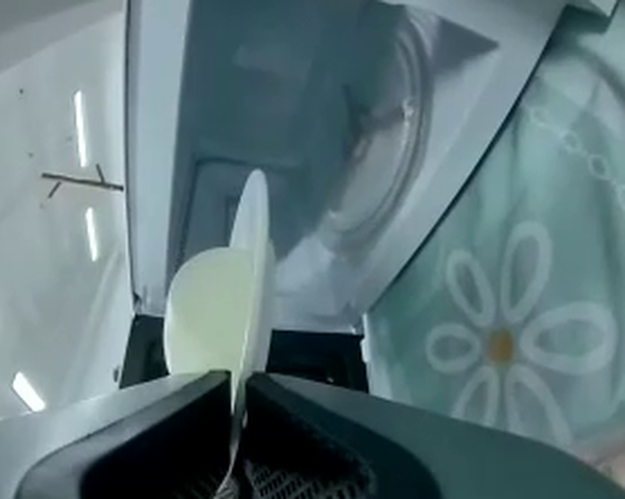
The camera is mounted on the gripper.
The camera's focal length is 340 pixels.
Prompt: The point at (275, 342) — depth? A rough figure will do.
Response: approximately 329mm

Prompt: What depth does the camera see the point at (453, 205) at? A rough figure will do.
Response: approximately 277mm

Prompt: Estimate the true distance between the point at (453, 205) and the point at (509, 12). A rough figure will do.
Response: approximately 154mm

